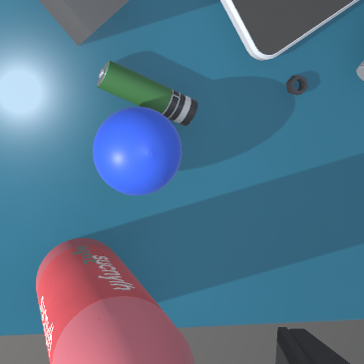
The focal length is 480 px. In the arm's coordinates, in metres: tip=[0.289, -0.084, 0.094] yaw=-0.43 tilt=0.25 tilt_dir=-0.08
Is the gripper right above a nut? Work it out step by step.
Nut: pixel (301, 85)
Spot straight below the gripper: (46, 237)
Gap right in the image ≈ 0.141 m
Gap up in the image ≈ 0.078 m
Image right, in the arm's axes = (cos(yaw), sin(yaw)) = (cos(-0.43), sin(-0.43)) = (0.909, -0.417)
Image up, in the arm's axes = (-sin(yaw), cos(yaw)) = (0.417, 0.909)
Move = gap right × image right + gap up × image up = 0.141 × (0.909, -0.417) + 0.078 × (0.417, 0.909) = (0.161, 0.012) m
Goal = tip + move = (0.289, -0.084) + (0.161, 0.012) = (0.450, -0.072) m
Length of the move = √(0.161² + 0.012²) = 0.161 m
Lined up (within 0.02 m)? 0.161 ≥ 0.02, so no
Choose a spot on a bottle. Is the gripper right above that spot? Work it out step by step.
Bottle: pixel (110, 336)
Spot straight below the gripper: (46, 237)
Gap right in the image ≈ 0.010 m
Gap up in the image ≈ -0.005 m
Image right, in the arm's axes = (cos(yaw), sin(yaw)) = (cos(-0.43), sin(-0.43)) = (0.909, -0.417)
Image up, in the arm's axes = (-sin(yaw), cos(yaw)) = (0.417, 0.909)
Move = gap right × image right + gap up × image up = 0.010 × (0.909, -0.417) + (-0.005) × (0.417, 0.909) = (0.007, -0.009) m
Goal = tip + move = (0.289, -0.084) + (0.007, -0.009) = (0.296, -0.093) m
Length of the move = √(0.007² + (-0.009)²) = 0.011 m
Lined up (within 0.02 m)? 0.011 < 0.02, so yes
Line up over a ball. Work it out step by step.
Ball: pixel (137, 151)
Spot straight below the gripper: (46, 237)
Gap right in the image ≈ 0.036 m
Gap up in the image ≈ 0.046 m
Image right, in the arm's axes = (cos(yaw), sin(yaw)) = (cos(-0.43), sin(-0.43)) = (0.909, -0.417)
Image up, in the arm's axes = (-sin(yaw), cos(yaw)) = (0.417, 0.909)
Move = gap right × image right + gap up × image up = 0.036 × (0.909, -0.417) + 0.046 × (0.417, 0.909) = (0.052, 0.027) m
Goal = tip + move = (0.289, -0.084) + (0.052, 0.027) = (0.341, -0.057) m
Length of the move = √(0.052² + 0.027²) = 0.059 m
Already lined up (within 0.02 m)? 0.059 ≥ 0.02, so no
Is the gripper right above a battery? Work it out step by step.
Battery: pixel (147, 93)
Spot straight below the gripper: (46, 237)
Gap right in the image ≈ 0.049 m
Gap up in the image ≈ 0.072 m
Image right, in the arm's axes = (cos(yaw), sin(yaw)) = (cos(-0.43), sin(-0.43)) = (0.909, -0.417)
Image up, in the arm's axes = (-sin(yaw), cos(yaw)) = (0.417, 0.909)
Move = gap right × image right + gap up × image up = 0.049 × (0.909, -0.417) + 0.072 × (0.417, 0.909) = (0.075, 0.045) m
Goal = tip + move = (0.289, -0.084) + (0.075, 0.045) = (0.364, -0.039) m
Length of the move = √(0.075² + 0.045²) = 0.087 m
Lined up (within 0.02 m)? 0.087 ≥ 0.02, so no
